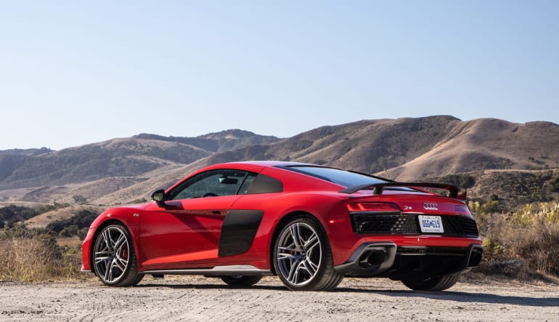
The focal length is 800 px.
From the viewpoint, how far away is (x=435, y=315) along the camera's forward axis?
6477 mm

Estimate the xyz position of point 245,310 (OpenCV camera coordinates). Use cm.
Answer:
(-28, 122, 653)

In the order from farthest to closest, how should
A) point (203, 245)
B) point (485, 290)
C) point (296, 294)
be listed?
point (485, 290), point (203, 245), point (296, 294)

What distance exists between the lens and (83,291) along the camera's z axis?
863 cm

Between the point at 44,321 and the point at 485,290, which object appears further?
the point at 485,290

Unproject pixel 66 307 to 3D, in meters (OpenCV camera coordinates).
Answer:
(-1.88, 1.29, 7.04)

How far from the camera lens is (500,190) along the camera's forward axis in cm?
4569

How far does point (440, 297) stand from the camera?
311 inches

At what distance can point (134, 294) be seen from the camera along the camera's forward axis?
787cm

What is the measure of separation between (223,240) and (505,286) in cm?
567

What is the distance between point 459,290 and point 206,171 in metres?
3.73

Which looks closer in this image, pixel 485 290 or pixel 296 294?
pixel 296 294

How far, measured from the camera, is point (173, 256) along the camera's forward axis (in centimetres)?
907

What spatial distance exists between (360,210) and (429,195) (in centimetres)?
91

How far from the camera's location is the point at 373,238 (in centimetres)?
754

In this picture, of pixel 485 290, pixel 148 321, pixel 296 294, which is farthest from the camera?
pixel 485 290

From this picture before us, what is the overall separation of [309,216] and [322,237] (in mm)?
276

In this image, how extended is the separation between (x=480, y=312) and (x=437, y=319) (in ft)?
2.57

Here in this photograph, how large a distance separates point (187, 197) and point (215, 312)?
10.1 ft

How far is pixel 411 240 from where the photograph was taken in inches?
299

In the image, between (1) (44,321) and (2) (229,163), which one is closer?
(1) (44,321)

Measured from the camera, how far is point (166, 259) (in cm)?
914

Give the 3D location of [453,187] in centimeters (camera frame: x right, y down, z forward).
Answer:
(186, 28, 858)
